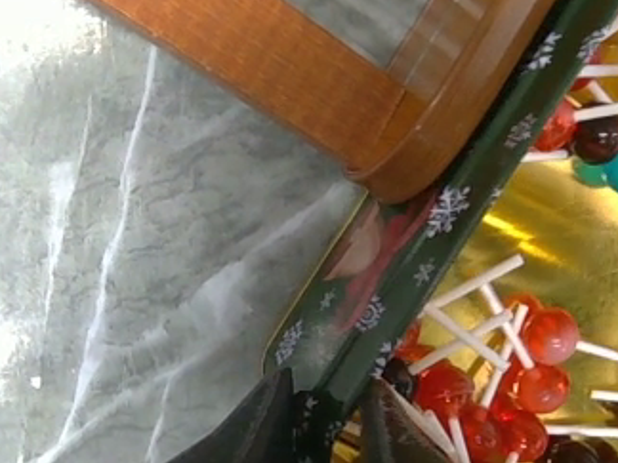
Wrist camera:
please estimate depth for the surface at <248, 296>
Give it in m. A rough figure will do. The surface at <248, 296> lies at roughly 0.18 m from the camera.
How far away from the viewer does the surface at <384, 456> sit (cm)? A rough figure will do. The camera sees the surface at <384, 456> at a depth of 10 cm.
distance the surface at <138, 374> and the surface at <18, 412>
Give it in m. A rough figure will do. The surface at <138, 374> and the surface at <18, 412> are 0.03 m apart.
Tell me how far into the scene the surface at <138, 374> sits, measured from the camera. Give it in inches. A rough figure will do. The range from the camera to the surface at <138, 374> is 7 in.
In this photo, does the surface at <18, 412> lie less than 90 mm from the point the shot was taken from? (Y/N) N
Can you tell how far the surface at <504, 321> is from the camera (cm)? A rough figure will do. From where the picture was taken, the surface at <504, 321> is about 18 cm away.
